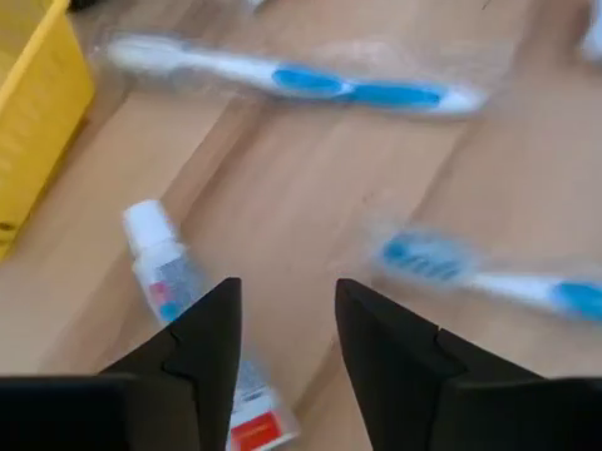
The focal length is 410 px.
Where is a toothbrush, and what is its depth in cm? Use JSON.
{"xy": [154, 55], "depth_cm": 17.2}
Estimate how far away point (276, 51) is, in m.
0.186
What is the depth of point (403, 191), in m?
0.170
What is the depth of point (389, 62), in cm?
18.1
